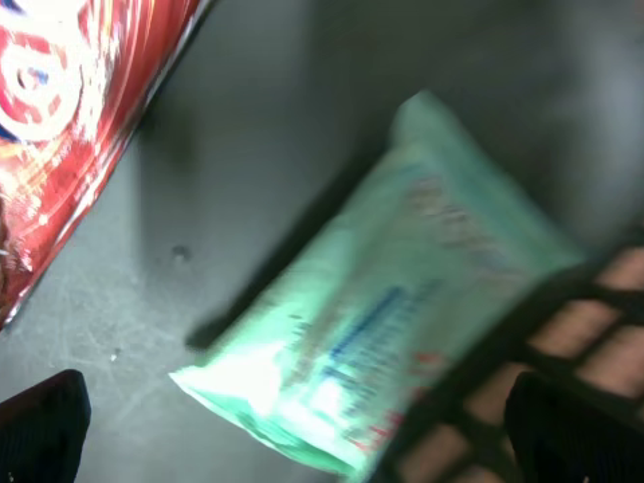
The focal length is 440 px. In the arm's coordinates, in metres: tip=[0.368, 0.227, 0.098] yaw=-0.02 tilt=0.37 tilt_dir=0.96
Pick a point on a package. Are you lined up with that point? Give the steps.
Package: pixel (439, 246)
Spot straight below the gripper: (258, 323)
Gap right in the picture ≈ 0.059 m
Gap up in the picture ≈ 0.025 m
Picture right, in the arm's axes = (cos(yaw), sin(yaw)) = (cos(-0.02), sin(-0.02)) = (1.000, -0.020)
Picture up, in the arm's axes = (-sin(yaw), cos(yaw)) = (0.020, 1.000)
Move = gap right × picture right + gap up × picture up = 0.059 × (1.000, -0.020) + 0.025 × (0.020, 1.000) = (0.059, 0.024) m
New position = tip + move = (0.368, 0.227) + (0.059, 0.024) = (0.427, 0.251) m
Distance to move = √(0.059² + 0.024²) = 0.064 m
Lined up (within 0.02 m)? 0.064 ≥ 0.02, so no
